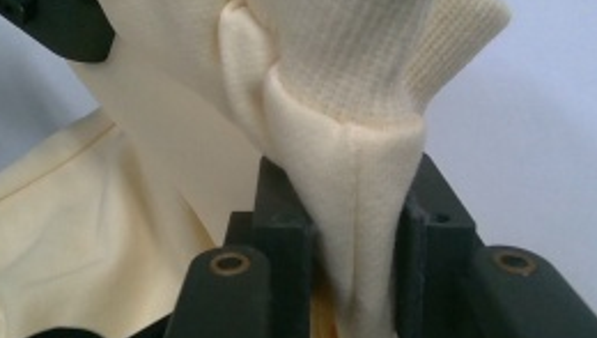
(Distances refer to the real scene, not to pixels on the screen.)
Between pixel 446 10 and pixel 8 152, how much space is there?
8.57 inches

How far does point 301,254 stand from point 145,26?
5.4 cm

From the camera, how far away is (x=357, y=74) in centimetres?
7.6

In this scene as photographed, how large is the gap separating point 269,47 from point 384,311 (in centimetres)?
5.0

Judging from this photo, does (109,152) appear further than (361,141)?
Yes

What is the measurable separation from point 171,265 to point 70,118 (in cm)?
10.7

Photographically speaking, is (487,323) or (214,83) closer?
(487,323)

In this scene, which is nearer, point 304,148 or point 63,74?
point 304,148

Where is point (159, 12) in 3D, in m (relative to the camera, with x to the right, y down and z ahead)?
(-0.026, -0.029, 0.093)

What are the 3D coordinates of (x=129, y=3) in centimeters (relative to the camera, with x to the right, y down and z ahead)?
(-3.3, -3.2, 9.5)

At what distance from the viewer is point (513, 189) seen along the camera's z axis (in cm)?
19.8

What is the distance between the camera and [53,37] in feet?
0.363

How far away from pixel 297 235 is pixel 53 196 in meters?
0.144

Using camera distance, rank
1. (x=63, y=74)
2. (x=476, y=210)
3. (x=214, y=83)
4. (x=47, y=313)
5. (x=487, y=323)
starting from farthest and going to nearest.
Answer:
1. (x=63, y=74)
2. (x=476, y=210)
3. (x=47, y=313)
4. (x=214, y=83)
5. (x=487, y=323)

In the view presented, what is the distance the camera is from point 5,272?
17.3 cm

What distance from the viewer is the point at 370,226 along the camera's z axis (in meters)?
0.081

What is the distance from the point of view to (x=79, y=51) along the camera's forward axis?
113 mm

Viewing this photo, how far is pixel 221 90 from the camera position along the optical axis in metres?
0.094

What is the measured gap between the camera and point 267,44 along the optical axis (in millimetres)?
83

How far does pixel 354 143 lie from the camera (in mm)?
76

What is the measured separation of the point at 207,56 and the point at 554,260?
15.0cm

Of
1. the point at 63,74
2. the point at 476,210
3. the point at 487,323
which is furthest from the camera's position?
the point at 63,74

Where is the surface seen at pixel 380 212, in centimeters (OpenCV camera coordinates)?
(1.3, 0.7, 8.0)
